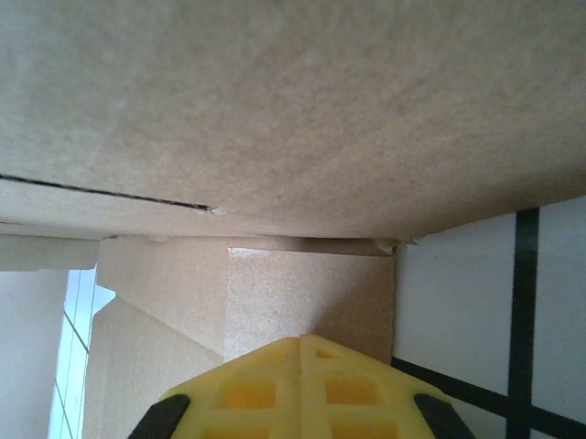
Query: Can you tell how far the spot at pixel (567, 285) is from the camera in millimetres? A rough figure will do.
Result: 61
Query: Which is closer to where the photo was taken from, the spot at pixel (385, 252) or the spot at pixel (103, 268)?
Result: spot at pixel (385, 252)
Query: Which object, the spot at pixel (563, 237) or the spot at pixel (332, 277), has more distance to the camera?
Result: spot at pixel (332, 277)
Query: Report the point-to-point distance between the spot at pixel (216, 253) and the spot at pixel (332, 277). Measure in millimetres. A rough figure will do.
Result: 70
Query: Work out how far the spot at pixel (289, 307) is from the camera's viewpoint. Measure in millimetres. A rough figure will do.
Result: 103
